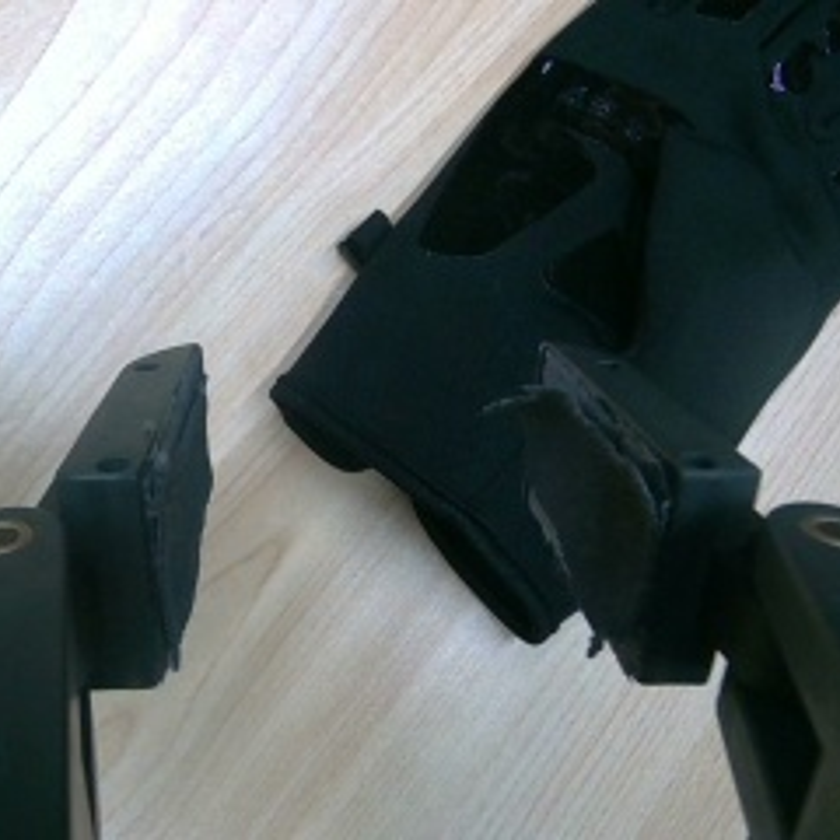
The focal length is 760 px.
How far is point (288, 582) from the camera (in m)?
0.166
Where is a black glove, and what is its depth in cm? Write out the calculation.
Pixel: (680, 183)
Endpoints: (488, 120), (770, 386)
Apparent size = sqrt((770 - 488)^2 + (386 - 120)^2) = 388 px
Real size: about 9.2 cm
Depth = focal length * real size / apparent size = 760 * 9.2 / 388 = 18.0 cm
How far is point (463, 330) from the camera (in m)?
0.162
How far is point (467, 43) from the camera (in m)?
0.195
